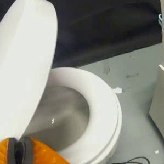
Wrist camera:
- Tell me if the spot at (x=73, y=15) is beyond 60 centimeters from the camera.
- Yep.
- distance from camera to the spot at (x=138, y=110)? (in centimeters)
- Its depth is about 85.0 centimeters.
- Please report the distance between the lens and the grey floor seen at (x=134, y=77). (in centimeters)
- Depth: 102.6 centimeters.
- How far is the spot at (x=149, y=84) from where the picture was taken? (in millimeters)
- Its depth is about 956 millimeters.
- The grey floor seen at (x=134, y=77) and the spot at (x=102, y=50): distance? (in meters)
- About 0.312 meters apart.
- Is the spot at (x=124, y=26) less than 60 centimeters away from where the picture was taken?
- Nope.
